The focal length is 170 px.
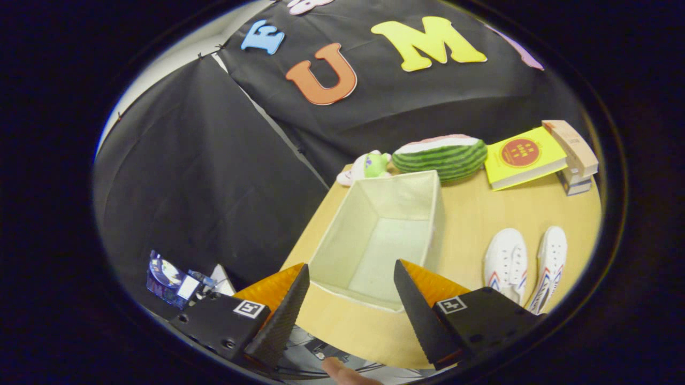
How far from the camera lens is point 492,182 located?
33.7 centimetres

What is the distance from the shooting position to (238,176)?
0.73 meters

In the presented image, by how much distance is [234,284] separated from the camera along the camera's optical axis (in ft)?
2.23

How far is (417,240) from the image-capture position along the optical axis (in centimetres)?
37.8

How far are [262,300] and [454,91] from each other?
780mm

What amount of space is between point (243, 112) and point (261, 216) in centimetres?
67.0

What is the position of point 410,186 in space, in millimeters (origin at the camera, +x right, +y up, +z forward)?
(131, 18, 344)

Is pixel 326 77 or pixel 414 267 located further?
pixel 326 77

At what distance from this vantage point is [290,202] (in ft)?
3.10

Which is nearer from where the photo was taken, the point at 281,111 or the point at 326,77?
the point at 326,77

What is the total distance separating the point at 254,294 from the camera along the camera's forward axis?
3.08 inches

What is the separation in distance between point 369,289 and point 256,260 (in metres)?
0.74

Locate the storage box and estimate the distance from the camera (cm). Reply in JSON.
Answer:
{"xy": [342, 235], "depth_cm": 35.9}

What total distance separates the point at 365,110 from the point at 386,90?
0.14m

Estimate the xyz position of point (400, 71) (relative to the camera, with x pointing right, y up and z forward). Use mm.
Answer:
(201, 533, 463)

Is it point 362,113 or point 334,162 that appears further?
point 334,162

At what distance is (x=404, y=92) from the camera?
529 mm

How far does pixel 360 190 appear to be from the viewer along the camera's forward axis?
405mm
